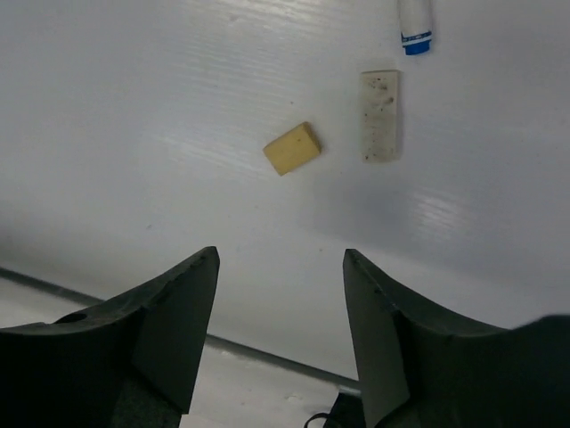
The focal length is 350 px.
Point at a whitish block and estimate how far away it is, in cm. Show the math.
Location: (378, 85)
Endpoints: (379, 71), (380, 161)
Apparent span = √((380 - 379)² + (161 - 71)²) = 90 px
True span ≈ 5.3 cm
Distance from the camera = focal length · true span / apparent span = 350 · 5.3 / 90 = 20.6 cm
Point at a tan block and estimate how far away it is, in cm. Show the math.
Location: (294, 149)
Endpoints: (271, 163), (314, 136)
Apparent span = √((314 - 271)² + (163 - 136)²) = 51 px
True span ≈ 3.4 cm
Distance from the camera = focal length · true span / apparent span = 350 · 3.4 / 51 = 23.3 cm
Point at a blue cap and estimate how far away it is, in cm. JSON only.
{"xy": [419, 48], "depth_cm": 18.4}
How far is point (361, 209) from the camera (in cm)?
24.8
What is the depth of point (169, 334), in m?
0.093
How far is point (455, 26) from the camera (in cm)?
18.6
